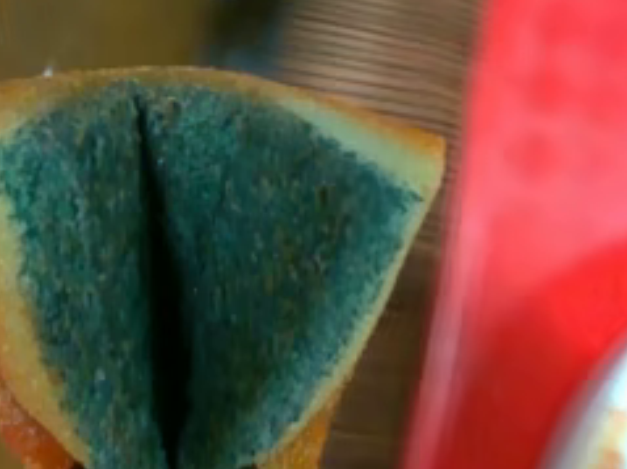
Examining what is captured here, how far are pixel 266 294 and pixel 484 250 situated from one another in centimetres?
15.3

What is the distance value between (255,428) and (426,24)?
0.527 feet

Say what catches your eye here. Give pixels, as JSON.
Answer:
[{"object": "folded sponge", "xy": [169, 244]}]

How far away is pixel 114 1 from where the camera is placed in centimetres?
18.9

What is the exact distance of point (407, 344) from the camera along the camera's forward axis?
21.6 centimetres

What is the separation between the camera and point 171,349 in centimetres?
7.7

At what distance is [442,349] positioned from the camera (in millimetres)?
214

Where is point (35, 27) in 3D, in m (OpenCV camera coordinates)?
(-0.063, -0.047, 0.183)

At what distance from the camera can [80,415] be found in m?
0.072

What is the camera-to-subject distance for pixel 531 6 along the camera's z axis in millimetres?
228

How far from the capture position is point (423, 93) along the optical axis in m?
0.218

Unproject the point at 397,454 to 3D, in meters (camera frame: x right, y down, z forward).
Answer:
(0.019, 0.053, 0.215)

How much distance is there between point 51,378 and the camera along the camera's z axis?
71mm

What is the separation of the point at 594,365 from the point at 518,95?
72mm
